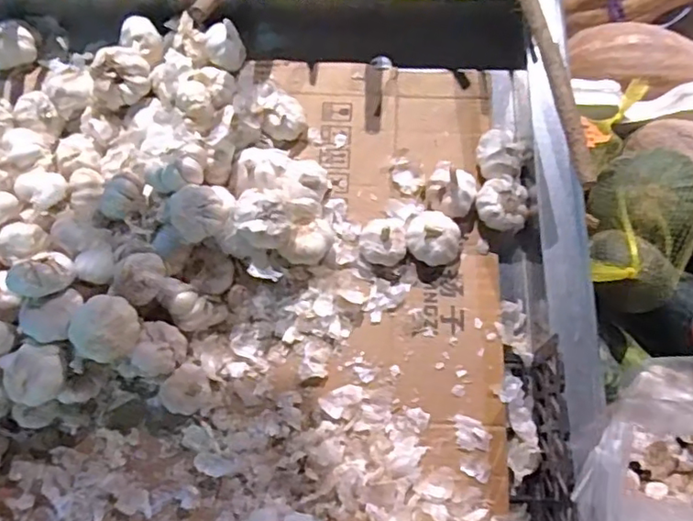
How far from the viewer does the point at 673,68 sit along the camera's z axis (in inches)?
35.23

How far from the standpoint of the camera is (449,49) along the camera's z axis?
707 mm

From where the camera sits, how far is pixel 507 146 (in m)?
0.65

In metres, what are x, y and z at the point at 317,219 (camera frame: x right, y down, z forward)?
(-0.031, -0.044, 0.628)

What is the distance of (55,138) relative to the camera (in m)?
0.68

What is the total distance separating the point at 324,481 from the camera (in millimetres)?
560

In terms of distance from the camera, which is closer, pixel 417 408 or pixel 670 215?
pixel 417 408

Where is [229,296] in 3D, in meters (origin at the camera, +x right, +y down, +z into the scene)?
(-0.124, 0.039, 0.617)

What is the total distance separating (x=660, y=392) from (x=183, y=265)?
0.52 metres

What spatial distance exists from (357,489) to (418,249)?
247mm

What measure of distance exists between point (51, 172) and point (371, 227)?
352 millimetres

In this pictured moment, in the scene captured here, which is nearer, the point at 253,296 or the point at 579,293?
the point at 579,293

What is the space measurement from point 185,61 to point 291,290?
0.972 ft

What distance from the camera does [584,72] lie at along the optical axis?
89.8 centimetres

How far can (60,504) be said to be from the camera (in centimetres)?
55.8

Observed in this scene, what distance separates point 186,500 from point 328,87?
0.49m

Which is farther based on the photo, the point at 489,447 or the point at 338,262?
the point at 338,262

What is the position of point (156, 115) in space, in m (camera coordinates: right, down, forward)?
(-0.210, -0.161, 0.641)

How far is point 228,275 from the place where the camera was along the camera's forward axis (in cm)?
61.4

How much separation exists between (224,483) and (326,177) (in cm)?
34.4

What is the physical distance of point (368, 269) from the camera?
63.4 centimetres
